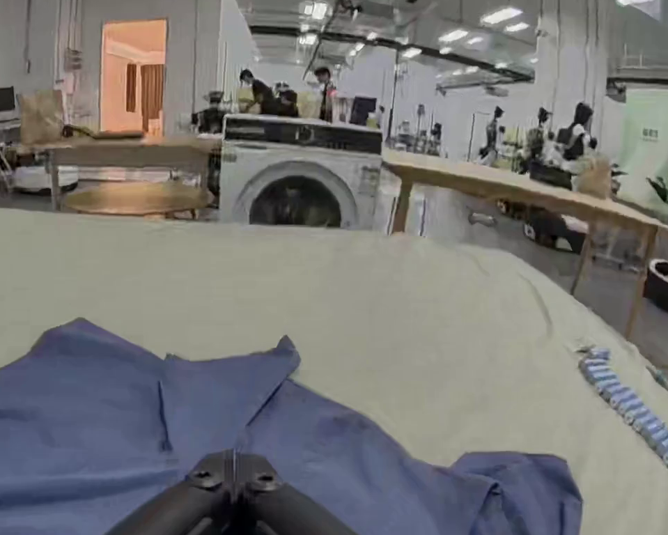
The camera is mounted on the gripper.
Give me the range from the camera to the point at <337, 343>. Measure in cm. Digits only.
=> 54.2
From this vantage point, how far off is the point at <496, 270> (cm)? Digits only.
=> 96.2
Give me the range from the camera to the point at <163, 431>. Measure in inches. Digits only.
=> 12.1
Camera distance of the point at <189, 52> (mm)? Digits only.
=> 5266
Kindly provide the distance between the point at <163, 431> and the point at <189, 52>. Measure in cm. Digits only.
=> 637.5
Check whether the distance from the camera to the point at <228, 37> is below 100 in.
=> Nope
